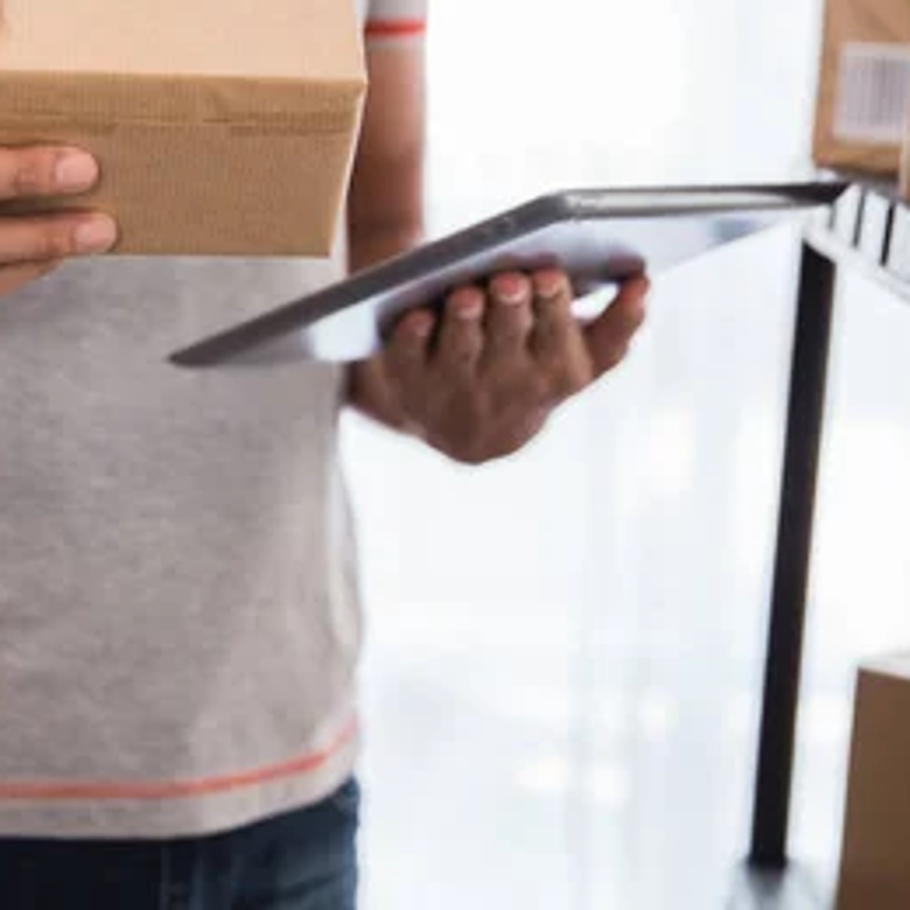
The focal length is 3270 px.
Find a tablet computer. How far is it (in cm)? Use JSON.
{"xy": [512, 246], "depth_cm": 127.6}
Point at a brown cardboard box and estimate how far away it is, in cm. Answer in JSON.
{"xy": [169, 85], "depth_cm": 108.1}
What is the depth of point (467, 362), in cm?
145.5
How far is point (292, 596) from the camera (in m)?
1.506
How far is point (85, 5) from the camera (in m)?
1.100
